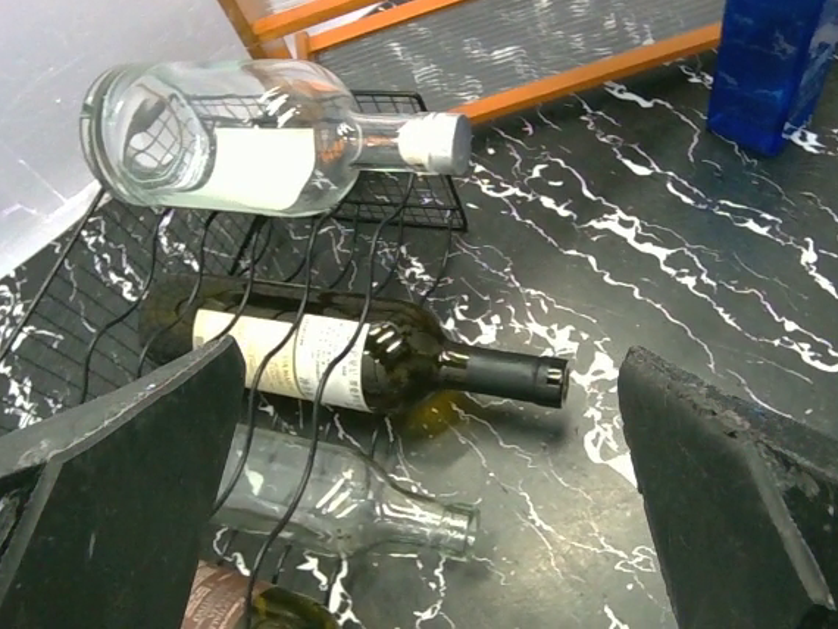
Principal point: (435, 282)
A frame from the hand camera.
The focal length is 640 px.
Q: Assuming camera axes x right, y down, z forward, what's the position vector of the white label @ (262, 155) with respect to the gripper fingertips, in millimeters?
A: (-100, -93, 226)
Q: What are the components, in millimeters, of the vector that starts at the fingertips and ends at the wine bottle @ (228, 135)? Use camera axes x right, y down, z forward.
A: (-124, -108, 240)
